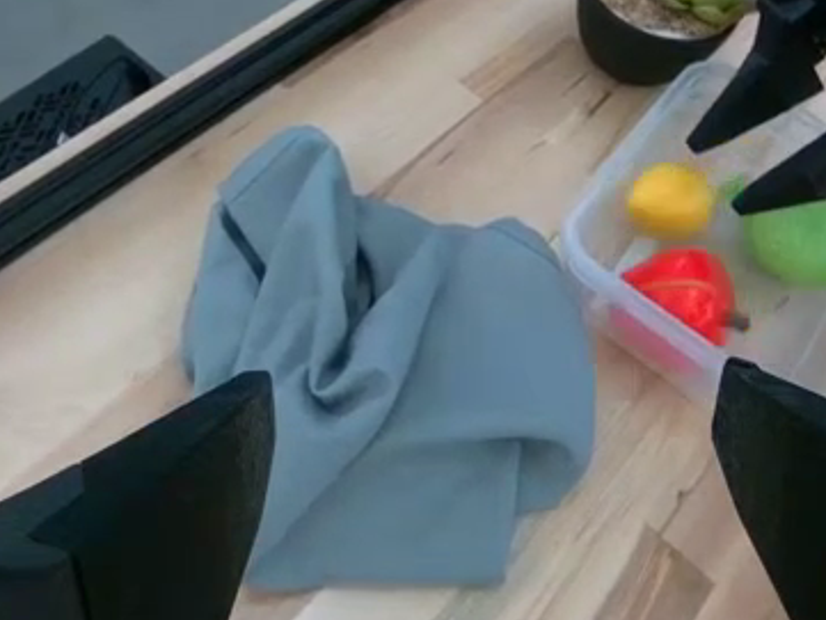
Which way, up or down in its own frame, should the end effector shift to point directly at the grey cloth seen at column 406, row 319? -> In the gripper's own frame, the vertical direction toward the grey cloth seen at column 406, row 319 is down.
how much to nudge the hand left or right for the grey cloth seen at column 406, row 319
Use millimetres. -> The lateral shift required before the jaws line up with the grey cloth is 17 mm left.
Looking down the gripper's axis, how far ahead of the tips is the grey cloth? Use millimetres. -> Along the tool axis, the grey cloth sits beyond the tool tip by 195 mm.
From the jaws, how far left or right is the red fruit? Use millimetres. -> The horizontal offset in the image from the tool tip to the red fruit is 115 mm right.
